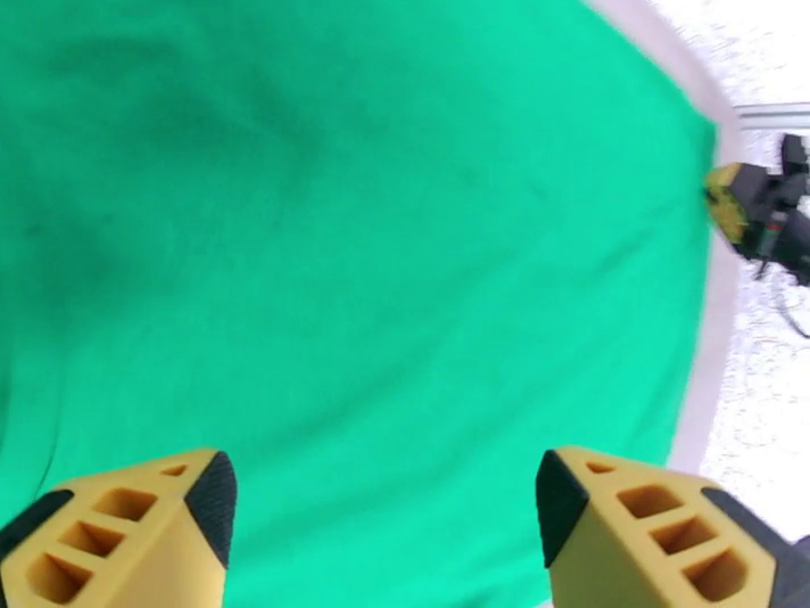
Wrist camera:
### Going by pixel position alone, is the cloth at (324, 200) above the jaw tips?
Yes.

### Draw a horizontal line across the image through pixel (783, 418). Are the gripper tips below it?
Yes.

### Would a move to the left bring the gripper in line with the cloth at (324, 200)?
Yes.

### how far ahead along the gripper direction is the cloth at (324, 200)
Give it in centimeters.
9.1 centimeters.

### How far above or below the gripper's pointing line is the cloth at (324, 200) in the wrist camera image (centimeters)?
2.7 centimeters up.

